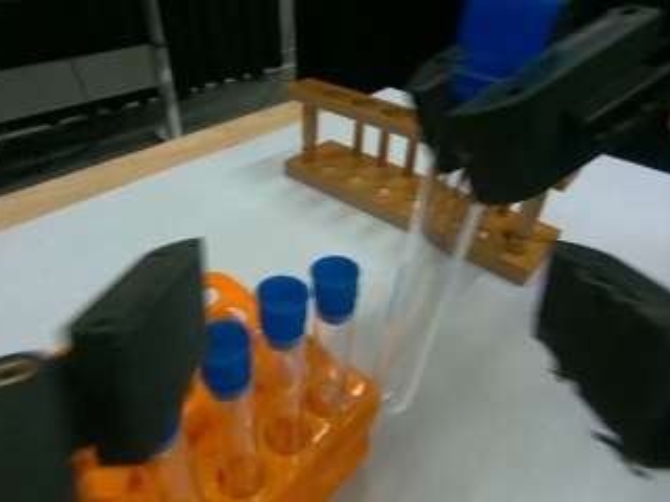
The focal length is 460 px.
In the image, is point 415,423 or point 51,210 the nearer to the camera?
point 415,423

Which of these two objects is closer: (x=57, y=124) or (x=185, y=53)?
(x=57, y=124)

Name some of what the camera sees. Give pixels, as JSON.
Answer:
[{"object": "single tube", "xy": [426, 304]}]

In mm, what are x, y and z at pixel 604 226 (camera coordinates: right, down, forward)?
(229, -21, 388)

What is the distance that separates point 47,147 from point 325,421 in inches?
81.49

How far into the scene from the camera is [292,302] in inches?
5.26

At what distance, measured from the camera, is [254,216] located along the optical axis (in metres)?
0.383

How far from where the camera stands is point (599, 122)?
8.7cm

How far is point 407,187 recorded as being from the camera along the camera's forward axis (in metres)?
0.399

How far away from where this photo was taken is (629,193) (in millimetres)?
436

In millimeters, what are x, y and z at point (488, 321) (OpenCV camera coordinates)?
(100, 46, 297)

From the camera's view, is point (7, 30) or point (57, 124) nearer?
point (7, 30)

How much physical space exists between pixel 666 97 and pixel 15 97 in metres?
1.807

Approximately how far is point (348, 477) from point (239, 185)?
0.940 feet

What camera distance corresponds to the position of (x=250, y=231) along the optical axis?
36.7cm

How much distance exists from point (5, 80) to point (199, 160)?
137.6 cm

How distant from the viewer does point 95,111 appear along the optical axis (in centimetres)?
204.3

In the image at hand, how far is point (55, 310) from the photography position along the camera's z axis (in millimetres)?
291
